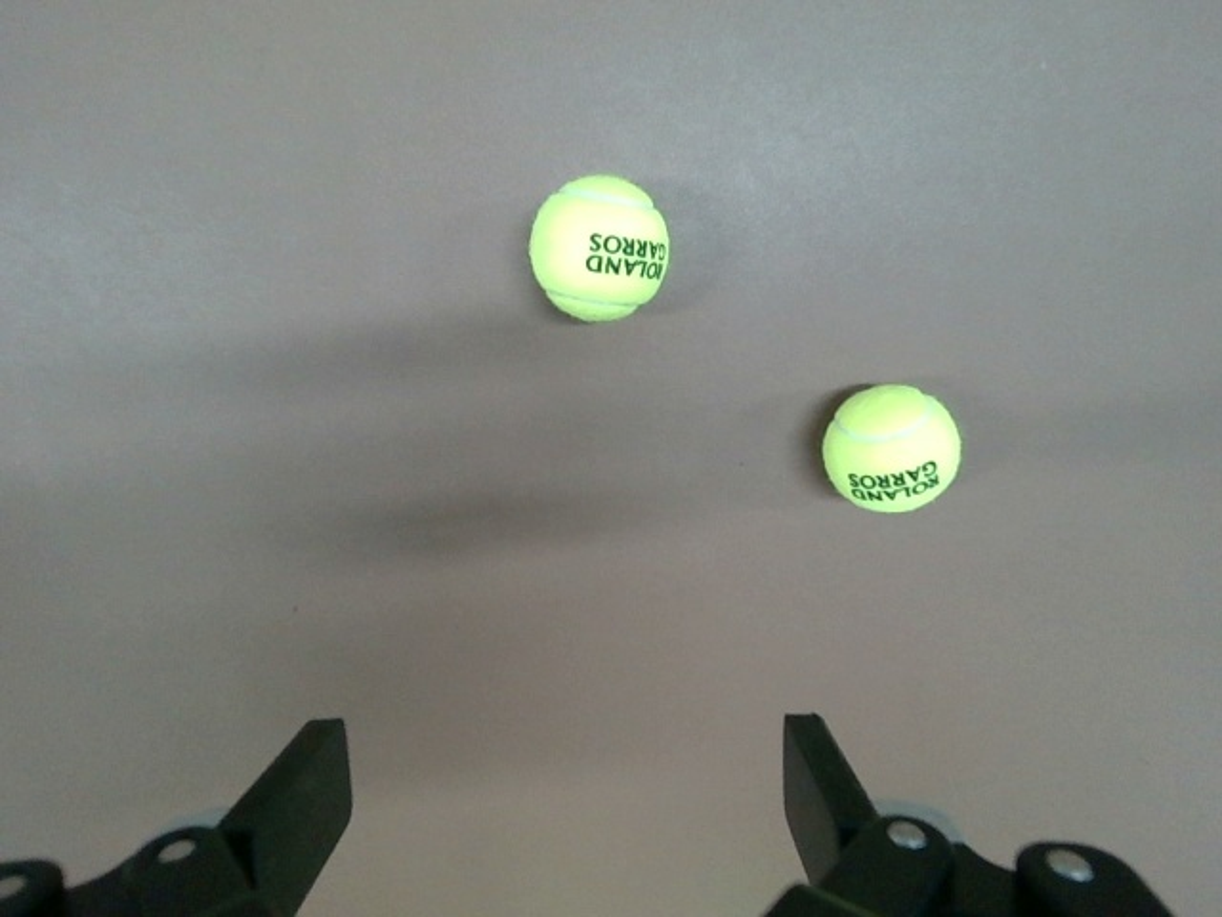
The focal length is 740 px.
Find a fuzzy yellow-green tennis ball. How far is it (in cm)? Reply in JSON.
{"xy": [600, 243], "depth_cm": 33.0}
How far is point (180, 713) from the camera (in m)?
0.48
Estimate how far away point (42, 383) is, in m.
0.41
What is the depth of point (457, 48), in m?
0.36
